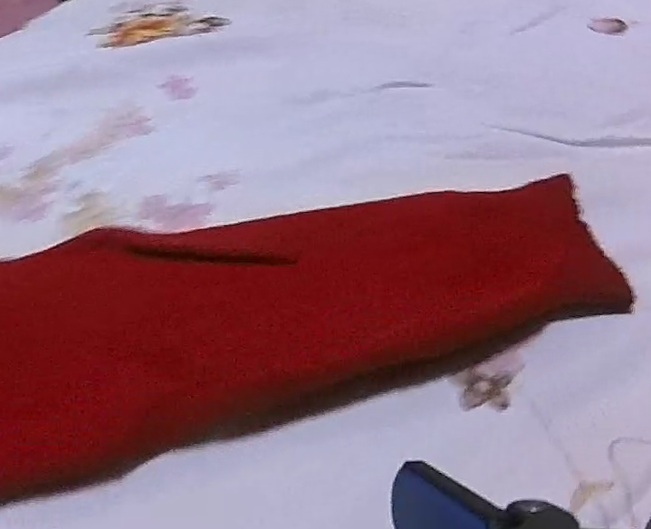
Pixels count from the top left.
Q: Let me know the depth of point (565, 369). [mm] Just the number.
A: 232
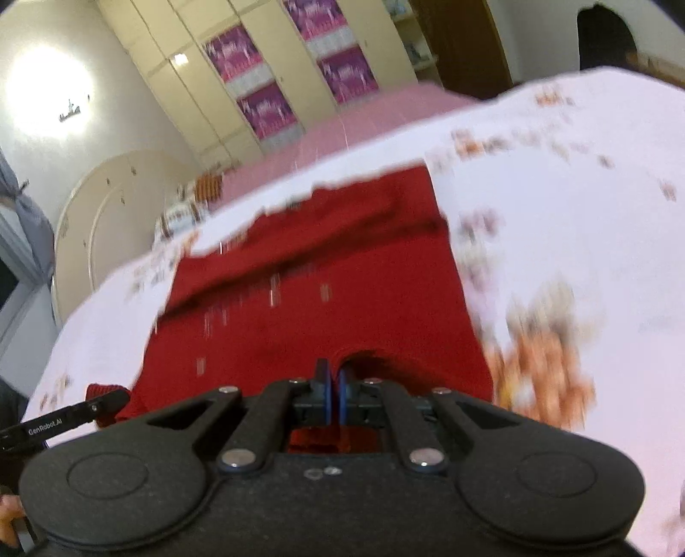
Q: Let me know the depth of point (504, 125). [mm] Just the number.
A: 448
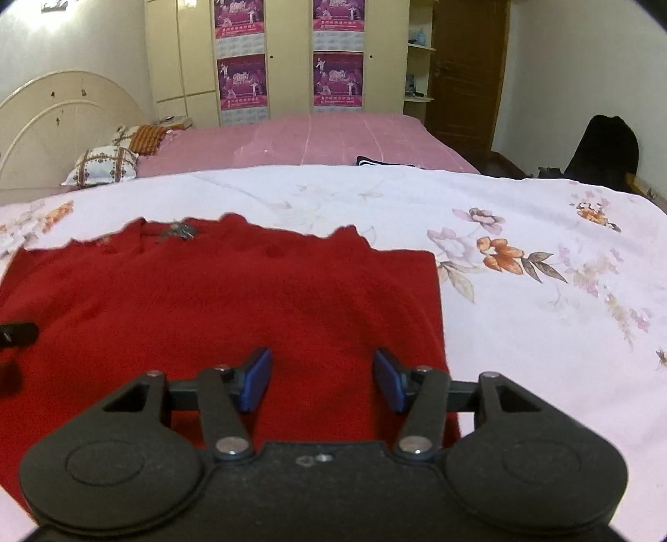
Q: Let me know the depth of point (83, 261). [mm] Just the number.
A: 221
